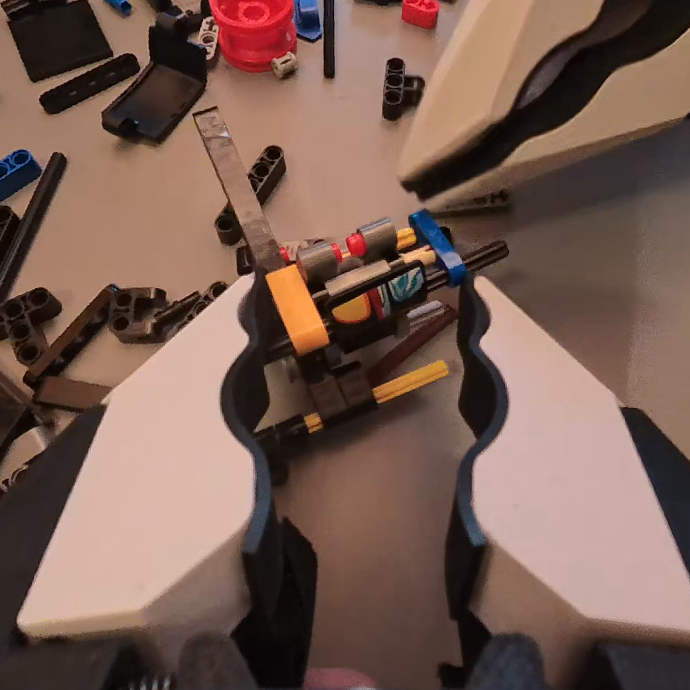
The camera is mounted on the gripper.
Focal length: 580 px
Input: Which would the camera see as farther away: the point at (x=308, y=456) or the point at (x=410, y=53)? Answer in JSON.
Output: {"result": "point at (x=410, y=53)"}
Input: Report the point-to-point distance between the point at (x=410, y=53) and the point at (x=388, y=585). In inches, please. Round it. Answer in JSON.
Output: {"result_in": 8}
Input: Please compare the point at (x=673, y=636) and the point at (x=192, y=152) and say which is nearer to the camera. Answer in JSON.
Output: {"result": "point at (x=673, y=636)"}
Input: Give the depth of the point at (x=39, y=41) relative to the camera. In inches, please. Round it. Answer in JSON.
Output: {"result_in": 9}
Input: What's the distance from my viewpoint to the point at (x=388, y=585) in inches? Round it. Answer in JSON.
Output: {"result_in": 6}
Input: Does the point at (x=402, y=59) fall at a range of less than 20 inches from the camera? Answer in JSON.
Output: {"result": true}
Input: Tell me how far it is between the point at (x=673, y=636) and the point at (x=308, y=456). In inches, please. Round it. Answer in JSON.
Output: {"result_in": 5}
